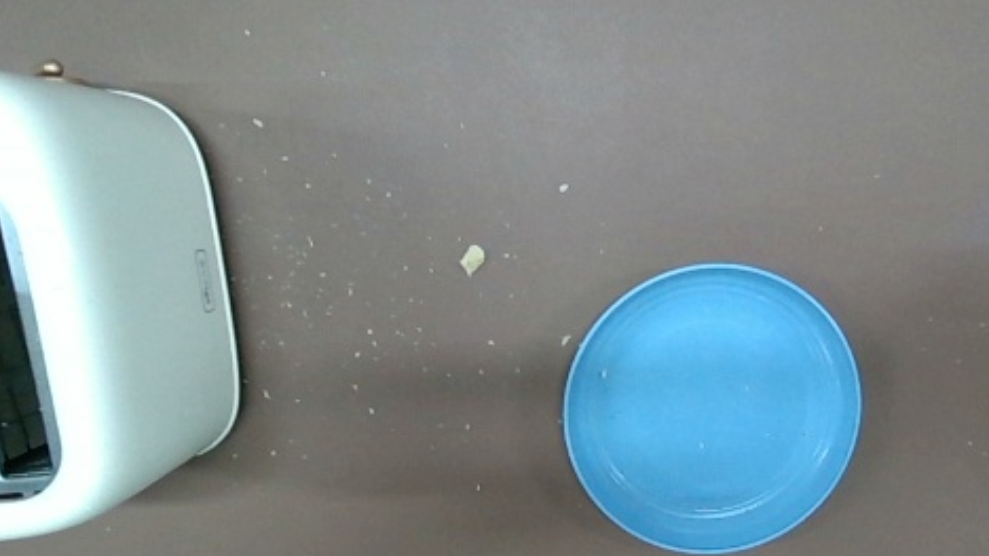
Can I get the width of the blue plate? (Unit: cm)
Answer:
The span of the blue plate from edge to edge is 19.8 centimeters.
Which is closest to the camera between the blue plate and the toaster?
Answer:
Depth-wise, of the blue plate and the toaster, the nearer is the toaster.
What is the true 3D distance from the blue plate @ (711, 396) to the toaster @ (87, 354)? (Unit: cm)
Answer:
In the real scene, the blue plate @ (711, 396) and the toaster @ (87, 354) are separated by 36.1 centimeters, point to point.
